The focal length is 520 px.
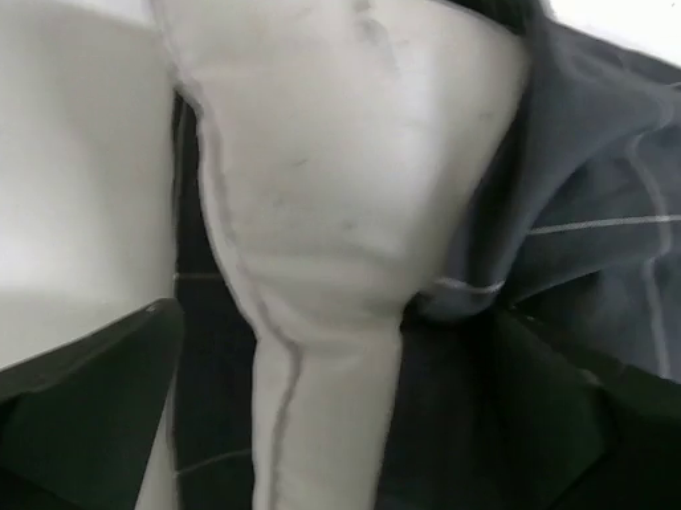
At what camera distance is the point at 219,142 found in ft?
0.412

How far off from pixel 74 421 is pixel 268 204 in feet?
0.195

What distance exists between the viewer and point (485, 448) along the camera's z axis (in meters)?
0.121

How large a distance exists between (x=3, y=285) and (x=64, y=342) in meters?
0.030

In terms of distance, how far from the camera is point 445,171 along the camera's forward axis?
0.123 metres

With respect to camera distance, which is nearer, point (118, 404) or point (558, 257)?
point (118, 404)

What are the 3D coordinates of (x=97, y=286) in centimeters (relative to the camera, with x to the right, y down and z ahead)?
(-9.6, 1.3, 20.6)

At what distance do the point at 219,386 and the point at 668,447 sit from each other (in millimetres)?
145

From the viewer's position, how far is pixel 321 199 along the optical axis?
119 mm

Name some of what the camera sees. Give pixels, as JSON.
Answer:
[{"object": "wrinkled pillowcase", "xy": [633, 220]}]

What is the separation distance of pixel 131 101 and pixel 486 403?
17.5 centimetres

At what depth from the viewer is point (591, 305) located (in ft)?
0.448

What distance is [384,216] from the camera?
11.8 centimetres

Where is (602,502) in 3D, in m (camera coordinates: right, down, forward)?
(0.039, 0.037, 0.077)

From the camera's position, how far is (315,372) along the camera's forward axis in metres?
0.122

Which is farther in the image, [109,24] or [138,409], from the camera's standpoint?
[109,24]

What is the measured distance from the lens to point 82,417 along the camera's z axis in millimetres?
96

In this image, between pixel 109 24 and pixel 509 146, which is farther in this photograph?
pixel 109 24
